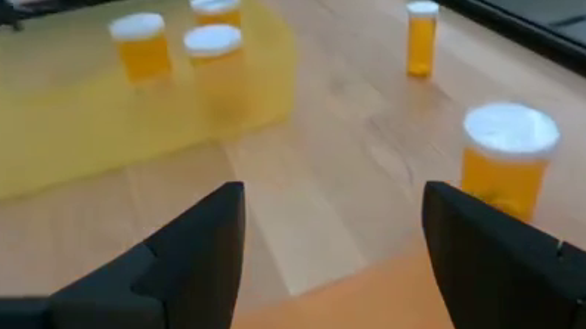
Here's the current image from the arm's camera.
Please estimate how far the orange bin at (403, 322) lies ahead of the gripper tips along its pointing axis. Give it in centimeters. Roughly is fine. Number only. 8
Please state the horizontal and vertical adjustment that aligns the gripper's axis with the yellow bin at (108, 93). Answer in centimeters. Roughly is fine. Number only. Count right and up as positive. -13, -4
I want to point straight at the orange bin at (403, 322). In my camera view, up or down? down
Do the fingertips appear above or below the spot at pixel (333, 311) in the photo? above
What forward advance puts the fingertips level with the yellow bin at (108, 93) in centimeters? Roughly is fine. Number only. 20
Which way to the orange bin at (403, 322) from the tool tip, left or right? right
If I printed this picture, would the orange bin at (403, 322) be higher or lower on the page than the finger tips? lower
